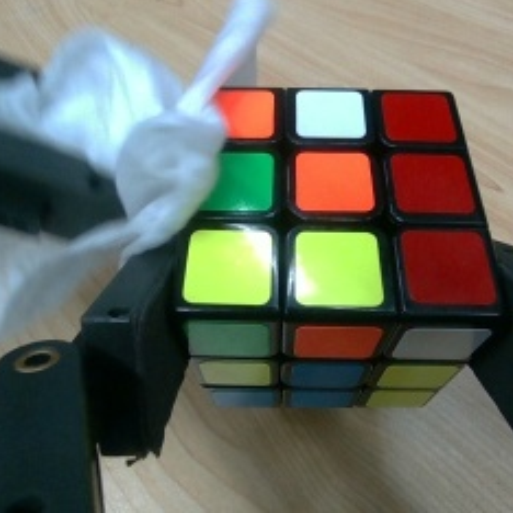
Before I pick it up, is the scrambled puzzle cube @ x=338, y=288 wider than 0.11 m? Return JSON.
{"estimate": false}
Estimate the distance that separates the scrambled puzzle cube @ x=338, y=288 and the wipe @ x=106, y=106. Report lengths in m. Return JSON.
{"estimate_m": 0.057}
